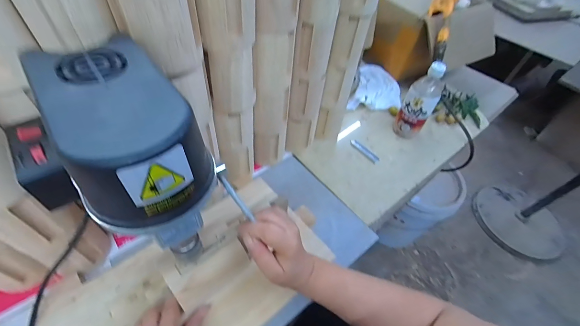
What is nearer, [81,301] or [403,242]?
[81,301]

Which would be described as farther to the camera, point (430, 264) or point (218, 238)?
point (430, 264)

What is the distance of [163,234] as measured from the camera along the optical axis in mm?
243

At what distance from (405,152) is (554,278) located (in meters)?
1.279

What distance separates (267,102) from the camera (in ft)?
1.539

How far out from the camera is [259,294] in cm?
40.0

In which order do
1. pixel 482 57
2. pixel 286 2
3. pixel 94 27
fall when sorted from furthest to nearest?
pixel 482 57, pixel 286 2, pixel 94 27

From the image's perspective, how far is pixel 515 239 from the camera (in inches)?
51.59

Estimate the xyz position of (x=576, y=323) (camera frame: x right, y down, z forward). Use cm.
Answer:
(125.8, 70.7, 119.4)

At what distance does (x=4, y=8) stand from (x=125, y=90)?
0.543 feet

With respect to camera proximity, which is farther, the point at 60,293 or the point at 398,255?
the point at 398,255

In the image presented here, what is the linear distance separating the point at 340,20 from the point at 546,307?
5.102 ft

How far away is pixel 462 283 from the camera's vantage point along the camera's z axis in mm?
1194

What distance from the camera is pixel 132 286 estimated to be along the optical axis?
15.82 inches

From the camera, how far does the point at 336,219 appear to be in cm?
53.5

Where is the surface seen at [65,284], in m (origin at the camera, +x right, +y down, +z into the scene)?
(-0.325, 0.176, 0.393)

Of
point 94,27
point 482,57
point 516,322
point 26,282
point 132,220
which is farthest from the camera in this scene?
point 516,322

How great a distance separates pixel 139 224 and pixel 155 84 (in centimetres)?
10.0

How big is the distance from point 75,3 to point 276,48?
23.4 centimetres

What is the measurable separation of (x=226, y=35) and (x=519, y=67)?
1880 millimetres

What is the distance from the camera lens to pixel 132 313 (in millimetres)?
375

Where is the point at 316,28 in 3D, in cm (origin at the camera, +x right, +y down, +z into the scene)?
(4.0, -20.8, 42.1)

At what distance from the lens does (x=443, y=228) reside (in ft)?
4.258
